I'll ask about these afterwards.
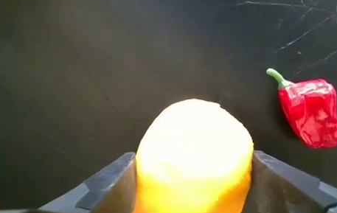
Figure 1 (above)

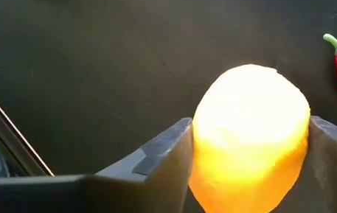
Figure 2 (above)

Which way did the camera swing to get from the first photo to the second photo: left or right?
Left.
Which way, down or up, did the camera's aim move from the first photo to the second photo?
Down.
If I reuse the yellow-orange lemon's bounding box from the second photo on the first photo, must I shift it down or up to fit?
Down.
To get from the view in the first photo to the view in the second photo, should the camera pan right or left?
Left.
